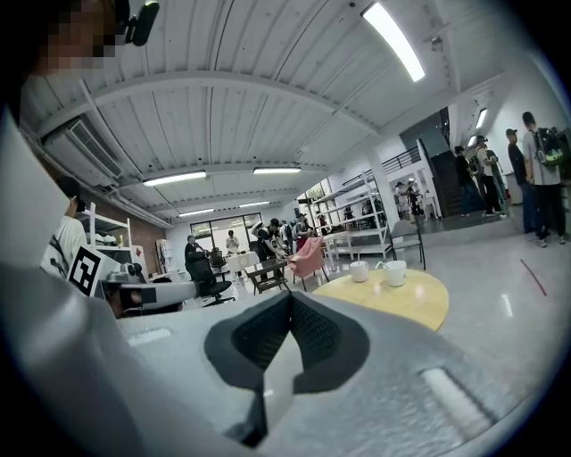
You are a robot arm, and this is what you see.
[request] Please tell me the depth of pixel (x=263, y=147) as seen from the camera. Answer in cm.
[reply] It's roughly 267.0 cm from the lens.
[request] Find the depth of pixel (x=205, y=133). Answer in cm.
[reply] Close to 180.5 cm.
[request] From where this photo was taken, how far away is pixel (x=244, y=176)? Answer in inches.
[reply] Roughly 145.9 in from the viewpoint.
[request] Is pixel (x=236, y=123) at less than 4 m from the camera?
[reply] yes
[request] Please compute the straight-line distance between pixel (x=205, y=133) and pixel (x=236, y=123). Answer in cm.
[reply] About 56.1 cm apart.
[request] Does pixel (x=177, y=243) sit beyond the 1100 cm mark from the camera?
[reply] no
